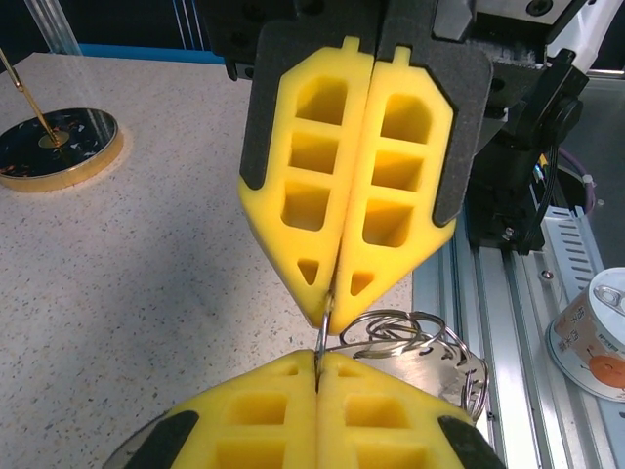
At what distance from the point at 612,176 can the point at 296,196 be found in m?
0.50

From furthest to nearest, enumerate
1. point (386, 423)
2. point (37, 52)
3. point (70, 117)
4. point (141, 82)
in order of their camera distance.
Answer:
point (37, 52) > point (141, 82) > point (70, 117) > point (386, 423)

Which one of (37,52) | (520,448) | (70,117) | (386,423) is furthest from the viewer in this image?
(37,52)

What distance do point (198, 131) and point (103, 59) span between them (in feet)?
1.08

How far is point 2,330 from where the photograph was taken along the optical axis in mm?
323

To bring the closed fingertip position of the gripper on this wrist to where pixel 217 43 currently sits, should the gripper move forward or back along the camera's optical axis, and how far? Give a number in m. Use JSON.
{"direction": "forward", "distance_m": 0.021}

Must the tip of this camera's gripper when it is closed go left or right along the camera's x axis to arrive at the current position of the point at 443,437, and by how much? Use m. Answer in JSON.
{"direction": "right", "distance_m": 0.019}

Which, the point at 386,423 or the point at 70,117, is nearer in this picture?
the point at 386,423

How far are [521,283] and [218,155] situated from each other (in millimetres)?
369

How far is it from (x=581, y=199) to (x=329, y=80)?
1.448 feet

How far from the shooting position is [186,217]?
16.13 inches

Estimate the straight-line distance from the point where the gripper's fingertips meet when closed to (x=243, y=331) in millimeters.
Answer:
238

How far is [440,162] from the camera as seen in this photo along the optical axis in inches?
3.33

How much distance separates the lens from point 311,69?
0.08 meters

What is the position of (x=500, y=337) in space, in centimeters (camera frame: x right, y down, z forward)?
(15.5, 8.5, 31.0)

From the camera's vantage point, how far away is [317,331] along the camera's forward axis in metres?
0.32

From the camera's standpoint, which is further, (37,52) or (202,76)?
(37,52)

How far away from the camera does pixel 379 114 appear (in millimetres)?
84

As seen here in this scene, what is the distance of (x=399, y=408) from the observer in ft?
0.22

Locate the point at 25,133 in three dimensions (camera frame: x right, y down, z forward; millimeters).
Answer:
(-372, -130, 488)

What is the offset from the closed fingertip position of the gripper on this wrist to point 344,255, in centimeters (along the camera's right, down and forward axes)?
(0.6, -2.9, -0.7)

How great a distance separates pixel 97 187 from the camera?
0.45m

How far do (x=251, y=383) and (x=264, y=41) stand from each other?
7.3 centimetres

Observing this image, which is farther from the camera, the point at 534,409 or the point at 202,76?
the point at 202,76

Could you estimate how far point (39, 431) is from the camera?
269 millimetres

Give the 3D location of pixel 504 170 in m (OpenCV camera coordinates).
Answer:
(0.195, -0.064, 0.383)
